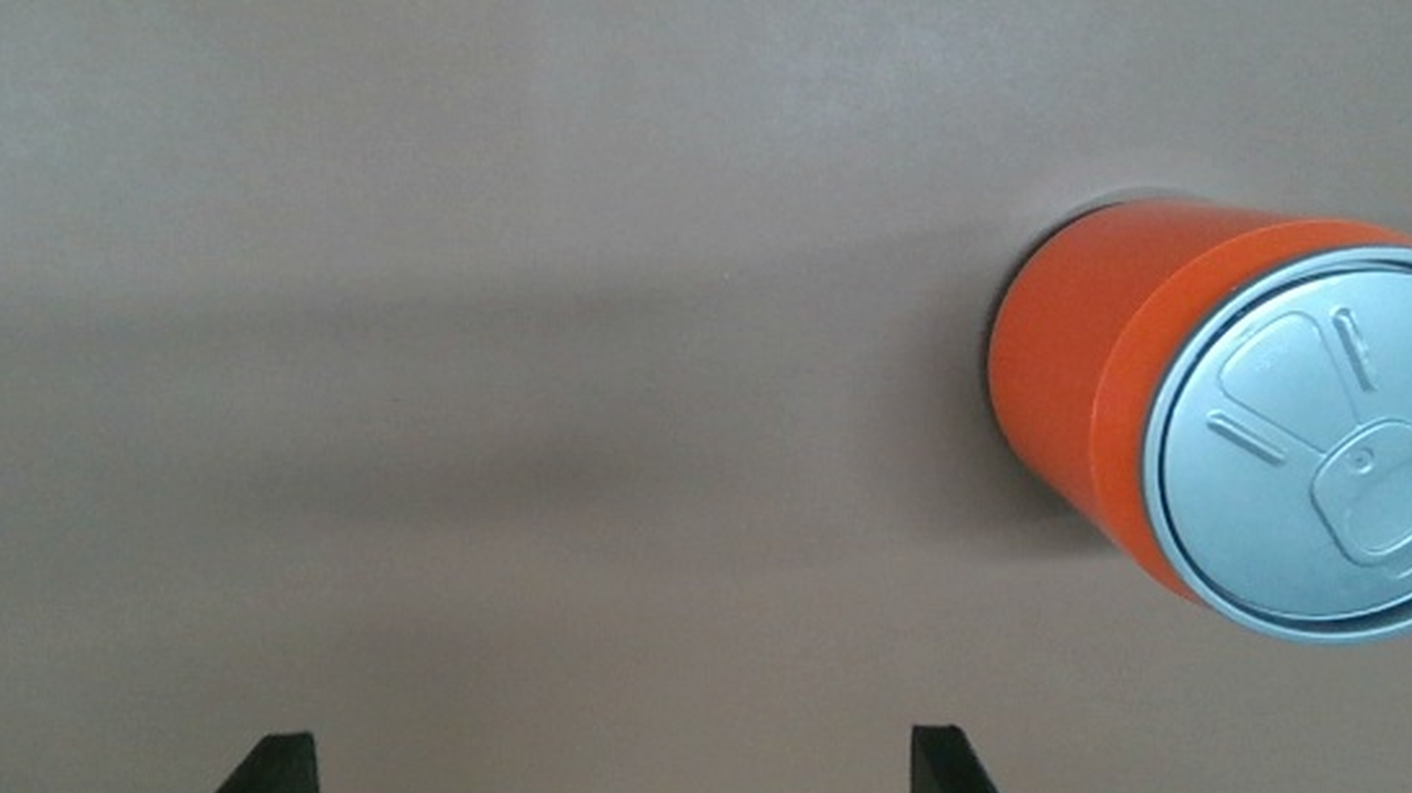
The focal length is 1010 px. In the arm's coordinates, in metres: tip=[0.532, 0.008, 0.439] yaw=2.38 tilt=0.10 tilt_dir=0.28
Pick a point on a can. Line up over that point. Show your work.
Can: at (1260, 392)
Spot straight below the gripper: (696, 324)
Gap right in the image ≈ 0.229 m
Gap up in the image ≈ 0.002 m
Image right, in the arm's axes = (cos(yaw), sin(yaw)) = (cos(2.38), sin(2.38)) = (-0.724, 0.690)
Image up, in the arm's axes = (-sin(yaw), cos(yaw)) = (-0.690, -0.724)
Move = gap right × image right + gap up × image up = 0.229 × (-0.724, 0.690) + 0.002 × (-0.690, -0.724) = (-0.167, 0.157) m
Goal = tip + move = (0.532, 0.008) + (-0.167, 0.157) = (0.365, 0.165) m
Length of the move = √((-0.167)² + 0.157²) = 0.229 m
Lined up before moving (within 0.02 m)? 0.229 ≥ 0.02, so no
